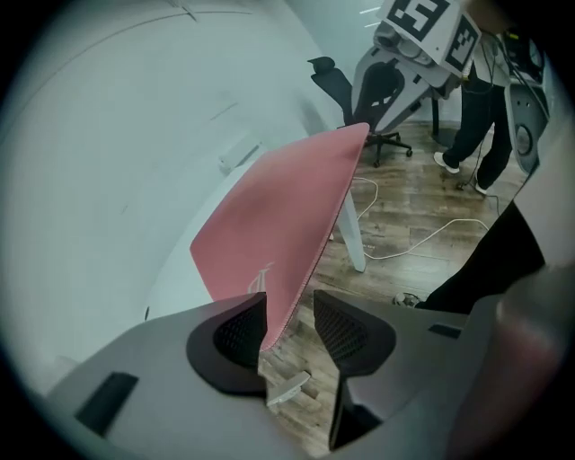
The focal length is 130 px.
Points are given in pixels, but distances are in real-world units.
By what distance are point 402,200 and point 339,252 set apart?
0.654 m

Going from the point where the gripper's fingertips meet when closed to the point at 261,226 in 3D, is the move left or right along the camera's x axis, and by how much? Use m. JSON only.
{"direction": "left", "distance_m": 0.051}

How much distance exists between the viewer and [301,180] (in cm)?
23.6

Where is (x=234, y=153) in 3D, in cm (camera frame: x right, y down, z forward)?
(-34.0, -46.9, 75.5)

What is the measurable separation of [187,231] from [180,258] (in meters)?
0.154

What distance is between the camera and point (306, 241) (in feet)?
0.511

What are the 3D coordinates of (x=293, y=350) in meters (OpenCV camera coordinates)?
(0.028, 0.819, 0.717)

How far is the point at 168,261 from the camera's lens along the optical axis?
1.498 feet

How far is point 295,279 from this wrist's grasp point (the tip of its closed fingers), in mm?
24

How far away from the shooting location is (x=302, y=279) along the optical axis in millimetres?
130

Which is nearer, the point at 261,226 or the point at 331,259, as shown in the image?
the point at 261,226

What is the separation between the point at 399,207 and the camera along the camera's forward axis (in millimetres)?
847

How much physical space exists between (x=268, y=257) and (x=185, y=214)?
2.364ft

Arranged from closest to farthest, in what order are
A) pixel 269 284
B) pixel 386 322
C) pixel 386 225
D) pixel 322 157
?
pixel 386 322, pixel 269 284, pixel 322 157, pixel 386 225

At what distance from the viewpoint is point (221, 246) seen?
245 millimetres

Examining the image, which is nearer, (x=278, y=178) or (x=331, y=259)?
(x=278, y=178)

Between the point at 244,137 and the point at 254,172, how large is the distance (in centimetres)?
60.9

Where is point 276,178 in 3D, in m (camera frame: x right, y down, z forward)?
(-0.029, -0.111, 0.292)

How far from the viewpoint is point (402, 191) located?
2.927 feet

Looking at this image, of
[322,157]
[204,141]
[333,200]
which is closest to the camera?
[333,200]

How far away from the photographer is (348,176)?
17.9cm

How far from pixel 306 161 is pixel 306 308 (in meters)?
0.902

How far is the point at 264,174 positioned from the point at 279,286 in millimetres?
290

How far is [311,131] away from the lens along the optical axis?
4.639 ft

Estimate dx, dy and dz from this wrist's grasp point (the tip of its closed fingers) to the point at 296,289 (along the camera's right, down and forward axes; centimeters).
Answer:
(-0.1, 0.8, 1.7)

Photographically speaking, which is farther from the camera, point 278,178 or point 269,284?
point 278,178

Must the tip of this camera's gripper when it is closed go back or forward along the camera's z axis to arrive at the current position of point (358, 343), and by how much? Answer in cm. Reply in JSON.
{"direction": "back", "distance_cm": 6.0}
